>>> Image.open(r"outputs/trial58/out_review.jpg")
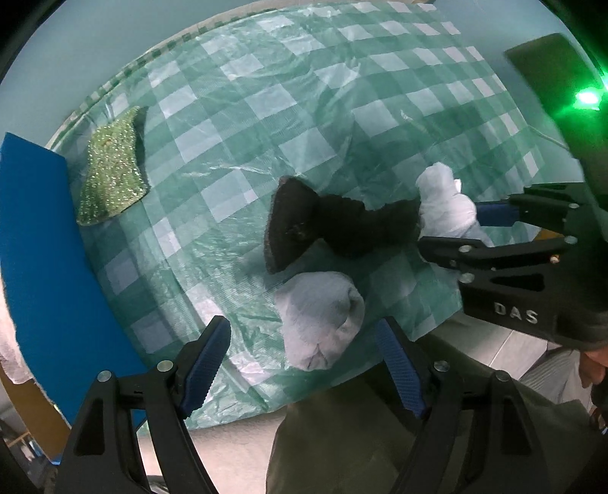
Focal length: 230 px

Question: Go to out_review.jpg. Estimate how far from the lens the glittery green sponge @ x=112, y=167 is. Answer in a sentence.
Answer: The camera's distance to the glittery green sponge @ x=112, y=167 comes out to 5.7 inches.

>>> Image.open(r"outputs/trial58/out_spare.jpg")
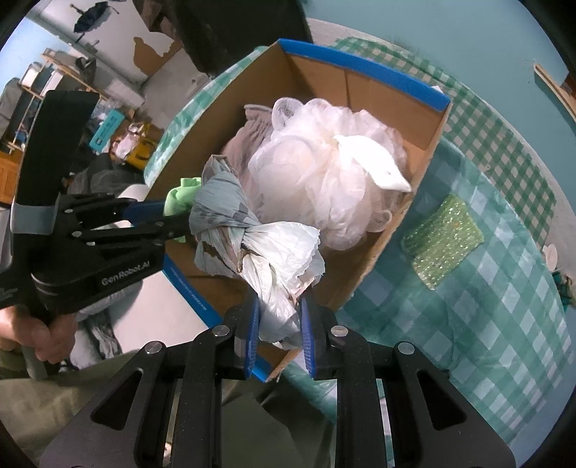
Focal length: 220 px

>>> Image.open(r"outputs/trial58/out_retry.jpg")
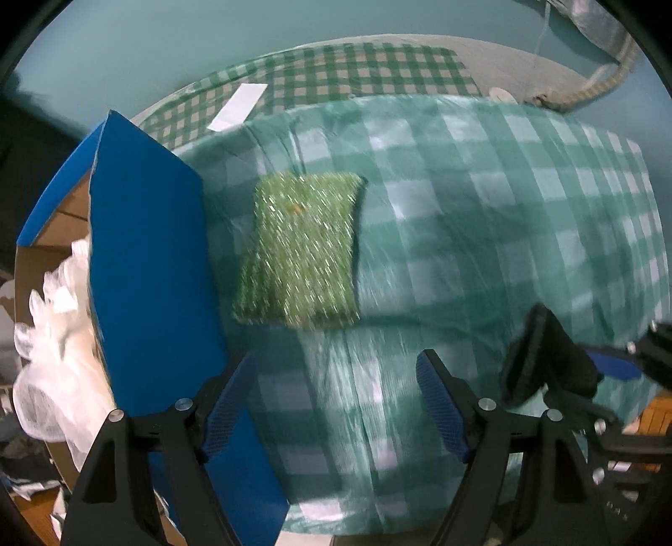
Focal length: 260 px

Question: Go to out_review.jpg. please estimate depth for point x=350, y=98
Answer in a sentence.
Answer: The camera is separated from point x=350, y=98 by 6.6 inches.

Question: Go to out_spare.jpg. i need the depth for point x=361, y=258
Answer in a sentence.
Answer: Looking through the camera, point x=361, y=258 is about 9.3 inches away.

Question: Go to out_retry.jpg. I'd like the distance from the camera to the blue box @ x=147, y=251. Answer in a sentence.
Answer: The scene depth at the blue box @ x=147, y=251 is 4.4 inches.

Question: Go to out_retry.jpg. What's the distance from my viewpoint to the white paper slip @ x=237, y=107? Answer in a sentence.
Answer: Seen from the camera, the white paper slip @ x=237, y=107 lies at a depth of 22.4 inches.

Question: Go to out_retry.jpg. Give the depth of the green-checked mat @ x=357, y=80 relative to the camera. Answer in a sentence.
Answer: From where the picture was taken, the green-checked mat @ x=357, y=80 is about 21.2 inches away.

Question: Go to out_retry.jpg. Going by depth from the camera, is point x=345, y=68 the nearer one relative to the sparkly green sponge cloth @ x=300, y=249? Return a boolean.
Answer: false

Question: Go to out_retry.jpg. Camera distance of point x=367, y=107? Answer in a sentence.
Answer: The estimated depth of point x=367, y=107 from the camera is 7.0 inches.

